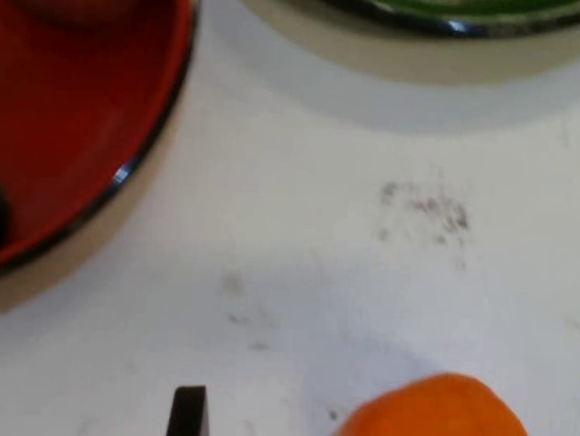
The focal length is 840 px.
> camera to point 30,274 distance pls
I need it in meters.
Roughly 0.316 m.
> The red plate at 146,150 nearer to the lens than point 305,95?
Yes.
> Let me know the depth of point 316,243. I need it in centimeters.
About 32.2 cm from the camera.
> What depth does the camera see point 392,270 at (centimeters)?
I'd say 31.9 cm.
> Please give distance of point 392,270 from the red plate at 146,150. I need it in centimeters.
About 10.2 cm apart.
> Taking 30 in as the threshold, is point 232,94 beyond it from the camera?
No.
